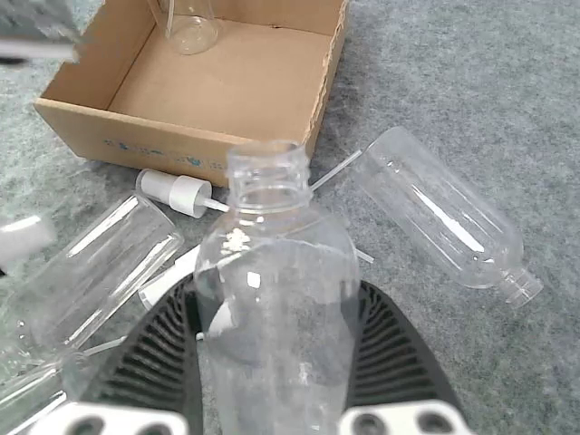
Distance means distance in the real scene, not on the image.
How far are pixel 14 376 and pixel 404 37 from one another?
0.355m

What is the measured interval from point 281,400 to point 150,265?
156mm

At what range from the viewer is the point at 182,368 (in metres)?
0.094

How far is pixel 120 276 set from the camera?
242 mm

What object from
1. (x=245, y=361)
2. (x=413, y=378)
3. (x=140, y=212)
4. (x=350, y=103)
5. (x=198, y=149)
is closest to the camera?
(x=413, y=378)

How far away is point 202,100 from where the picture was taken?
0.309 metres

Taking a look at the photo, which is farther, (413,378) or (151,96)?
(151,96)

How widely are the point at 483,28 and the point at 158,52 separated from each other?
0.268 metres

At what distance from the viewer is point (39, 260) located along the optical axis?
0.251 m

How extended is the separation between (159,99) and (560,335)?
30.3cm

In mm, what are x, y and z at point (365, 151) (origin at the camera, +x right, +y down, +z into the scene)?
(46, -46, 282)

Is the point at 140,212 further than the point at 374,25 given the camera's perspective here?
No

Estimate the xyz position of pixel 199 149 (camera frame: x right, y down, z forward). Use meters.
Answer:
(-0.055, -0.038, 0.227)

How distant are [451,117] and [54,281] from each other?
11.10 inches

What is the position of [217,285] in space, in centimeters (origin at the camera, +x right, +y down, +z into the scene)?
(-2.2, 1.8, 10.8)

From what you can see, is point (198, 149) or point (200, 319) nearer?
point (200, 319)

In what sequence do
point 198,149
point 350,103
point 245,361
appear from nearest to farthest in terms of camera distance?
point 245,361
point 198,149
point 350,103

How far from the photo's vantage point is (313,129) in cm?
24.7

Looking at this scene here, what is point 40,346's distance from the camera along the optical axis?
0.738 feet

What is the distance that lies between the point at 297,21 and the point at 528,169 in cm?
20.2

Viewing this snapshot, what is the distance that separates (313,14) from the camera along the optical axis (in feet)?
1.028

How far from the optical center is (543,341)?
8.62 inches

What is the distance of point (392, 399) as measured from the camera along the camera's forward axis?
8.4 cm
